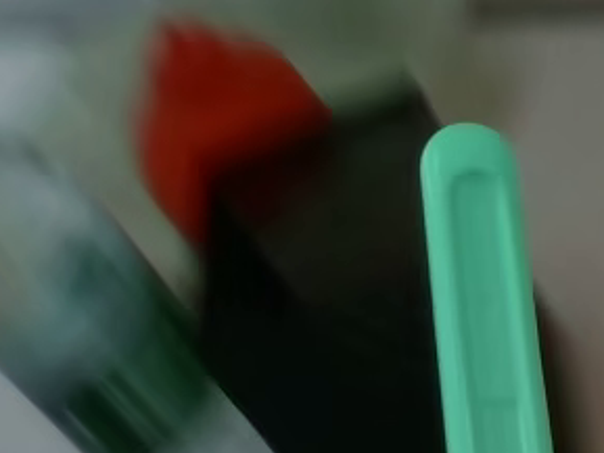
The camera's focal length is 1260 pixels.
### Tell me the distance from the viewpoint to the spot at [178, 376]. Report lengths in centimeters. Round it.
The camera is 41 cm from the spot at [178, 376].

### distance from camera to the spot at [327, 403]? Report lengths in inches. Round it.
I'd estimate 14 in.

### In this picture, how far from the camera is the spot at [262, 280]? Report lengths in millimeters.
Roughly 329 mm.

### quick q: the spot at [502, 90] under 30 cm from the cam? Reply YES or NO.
NO.

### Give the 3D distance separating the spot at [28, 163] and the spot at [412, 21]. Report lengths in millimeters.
185 mm or so.

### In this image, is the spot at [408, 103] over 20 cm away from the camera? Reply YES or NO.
YES.

